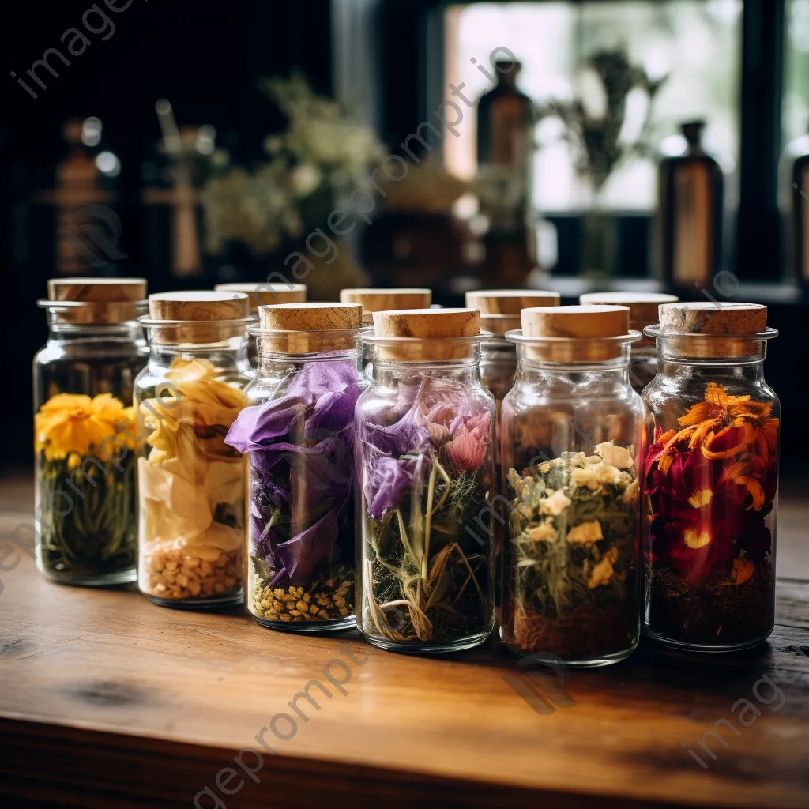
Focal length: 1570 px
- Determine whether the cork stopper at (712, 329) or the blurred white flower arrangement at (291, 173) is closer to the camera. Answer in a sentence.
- The cork stopper is closer to the camera.
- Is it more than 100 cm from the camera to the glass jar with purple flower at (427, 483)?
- No.
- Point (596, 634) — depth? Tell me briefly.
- Around 68.8 cm.
